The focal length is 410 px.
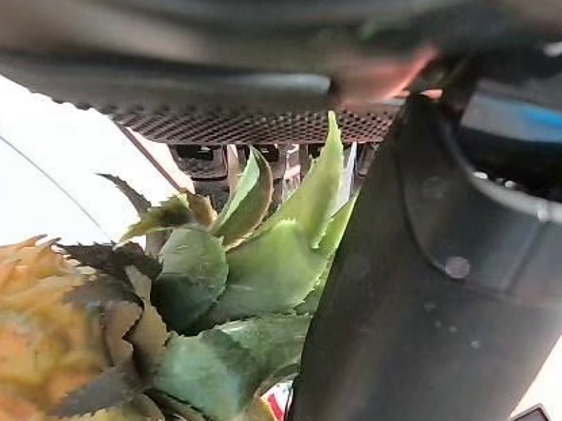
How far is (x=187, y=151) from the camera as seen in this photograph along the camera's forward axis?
0.118 meters

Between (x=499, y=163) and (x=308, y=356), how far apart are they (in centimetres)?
4.7

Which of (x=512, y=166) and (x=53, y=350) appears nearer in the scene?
(x=512, y=166)

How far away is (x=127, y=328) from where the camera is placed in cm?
8.6

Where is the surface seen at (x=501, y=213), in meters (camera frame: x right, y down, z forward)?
(0.027, 0.000, 0.050)

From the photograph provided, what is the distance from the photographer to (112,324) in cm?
8.6

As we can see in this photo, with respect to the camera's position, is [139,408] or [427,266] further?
[139,408]

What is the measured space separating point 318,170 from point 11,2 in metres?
0.058

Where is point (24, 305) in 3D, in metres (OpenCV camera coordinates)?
(-0.050, 0.019, 0.081)

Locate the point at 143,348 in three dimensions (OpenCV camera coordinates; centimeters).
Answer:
(-2.9, 3.0, 8.6)

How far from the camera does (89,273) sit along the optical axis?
8.9 centimetres

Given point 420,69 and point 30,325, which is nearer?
point 420,69

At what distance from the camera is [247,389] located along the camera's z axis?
8.5 cm

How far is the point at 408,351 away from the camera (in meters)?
0.060

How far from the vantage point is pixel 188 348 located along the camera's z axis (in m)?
0.085

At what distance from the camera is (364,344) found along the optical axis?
63 mm

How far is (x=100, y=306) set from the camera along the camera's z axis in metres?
0.085

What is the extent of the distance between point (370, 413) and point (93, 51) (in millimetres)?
67

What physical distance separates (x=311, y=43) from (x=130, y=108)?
0.109ft

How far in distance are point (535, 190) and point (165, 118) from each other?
0.062 m
